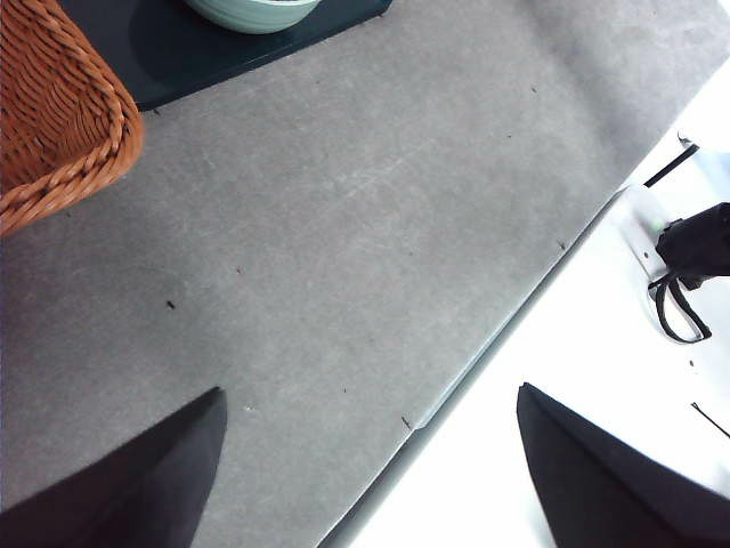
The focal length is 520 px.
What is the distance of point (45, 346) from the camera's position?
0.836 ft

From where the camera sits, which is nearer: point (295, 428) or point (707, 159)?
point (295, 428)

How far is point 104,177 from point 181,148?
0.305ft

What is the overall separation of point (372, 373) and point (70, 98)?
223 mm

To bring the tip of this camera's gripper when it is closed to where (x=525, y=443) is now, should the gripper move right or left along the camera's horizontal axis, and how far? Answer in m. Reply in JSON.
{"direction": "right", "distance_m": 0.033}

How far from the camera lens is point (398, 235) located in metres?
0.37

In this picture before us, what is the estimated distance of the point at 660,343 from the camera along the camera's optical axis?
465 mm

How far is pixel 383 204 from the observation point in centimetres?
37.7

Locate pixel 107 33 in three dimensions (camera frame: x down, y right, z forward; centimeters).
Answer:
(-14.6, -16.1, 31.5)

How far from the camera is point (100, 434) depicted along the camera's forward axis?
25.4 cm

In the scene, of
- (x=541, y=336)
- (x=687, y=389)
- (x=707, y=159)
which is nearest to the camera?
(x=541, y=336)

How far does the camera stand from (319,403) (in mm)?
309

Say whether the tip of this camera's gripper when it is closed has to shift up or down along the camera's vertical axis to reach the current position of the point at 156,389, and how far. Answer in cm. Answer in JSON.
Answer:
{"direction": "down", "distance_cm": 3.0}

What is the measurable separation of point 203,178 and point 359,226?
0.11 metres

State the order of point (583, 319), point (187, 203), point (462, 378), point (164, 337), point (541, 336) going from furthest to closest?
point (583, 319) > point (541, 336) > point (462, 378) > point (187, 203) > point (164, 337)

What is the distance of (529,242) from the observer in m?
0.43

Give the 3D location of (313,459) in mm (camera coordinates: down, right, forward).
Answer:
(106, -35, 297)

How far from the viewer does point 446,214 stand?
1.316ft

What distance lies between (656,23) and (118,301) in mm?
713

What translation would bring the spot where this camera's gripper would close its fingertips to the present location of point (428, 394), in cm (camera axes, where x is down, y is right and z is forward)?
(5.0, 3.5, 22.1)

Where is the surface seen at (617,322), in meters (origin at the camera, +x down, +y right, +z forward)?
(0.041, 0.210, 0.448)

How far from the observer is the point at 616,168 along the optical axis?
1.713 ft

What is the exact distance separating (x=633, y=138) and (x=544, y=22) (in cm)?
15.5

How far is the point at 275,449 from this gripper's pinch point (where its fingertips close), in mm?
188

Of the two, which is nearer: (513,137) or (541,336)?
(541,336)

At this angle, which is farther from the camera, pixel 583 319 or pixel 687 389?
pixel 687 389

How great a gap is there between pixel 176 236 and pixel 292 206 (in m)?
0.08
